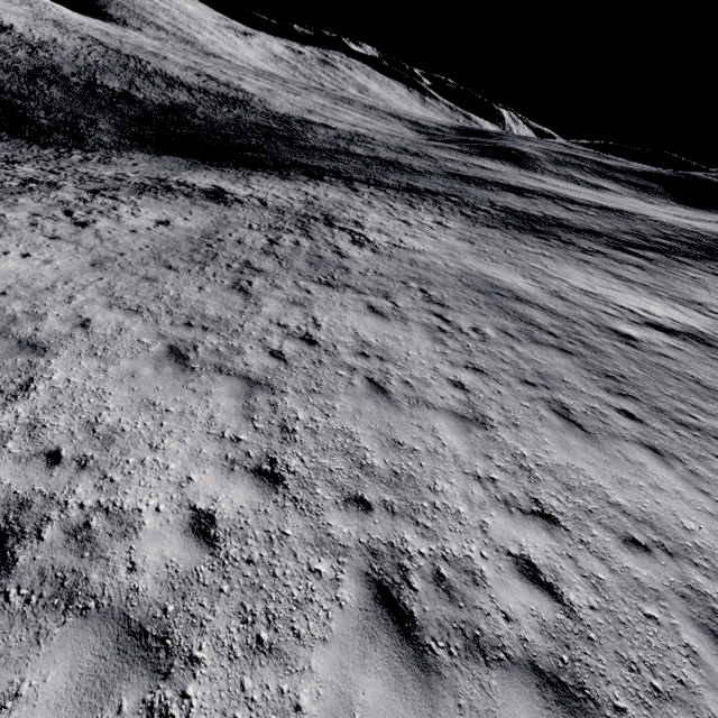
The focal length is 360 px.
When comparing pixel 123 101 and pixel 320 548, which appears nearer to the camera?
pixel 320 548

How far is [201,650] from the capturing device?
10.9 feet

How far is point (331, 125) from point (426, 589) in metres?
89.8

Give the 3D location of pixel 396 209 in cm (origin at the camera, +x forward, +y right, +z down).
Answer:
(2827, 296, -1179)

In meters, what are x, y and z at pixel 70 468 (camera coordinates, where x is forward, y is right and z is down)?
(4.63, -3.73, 1.41)

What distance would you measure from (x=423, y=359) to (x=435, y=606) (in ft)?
18.5

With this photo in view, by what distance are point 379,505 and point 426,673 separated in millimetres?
1873

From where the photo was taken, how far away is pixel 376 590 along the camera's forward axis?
4.06 metres

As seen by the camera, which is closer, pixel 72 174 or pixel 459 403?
pixel 459 403

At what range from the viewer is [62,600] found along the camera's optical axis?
3.44 m

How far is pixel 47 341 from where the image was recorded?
22.4 ft

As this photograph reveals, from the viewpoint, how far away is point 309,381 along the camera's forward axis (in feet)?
23.7

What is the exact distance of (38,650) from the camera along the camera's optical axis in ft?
10.2

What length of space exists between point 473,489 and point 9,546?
5747 millimetres

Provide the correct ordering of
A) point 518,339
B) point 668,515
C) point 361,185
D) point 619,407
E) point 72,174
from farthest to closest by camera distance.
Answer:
point 361,185
point 72,174
point 518,339
point 619,407
point 668,515

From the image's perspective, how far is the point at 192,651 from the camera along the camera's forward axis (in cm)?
330

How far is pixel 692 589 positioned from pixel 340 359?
264 inches

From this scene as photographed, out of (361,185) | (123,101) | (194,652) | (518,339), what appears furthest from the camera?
(123,101)

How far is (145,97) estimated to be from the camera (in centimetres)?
6266

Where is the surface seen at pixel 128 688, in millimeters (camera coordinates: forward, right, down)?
(3016, -1937, 2766)

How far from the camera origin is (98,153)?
39.3 m

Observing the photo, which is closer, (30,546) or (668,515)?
(30,546)

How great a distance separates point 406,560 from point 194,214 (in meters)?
19.1
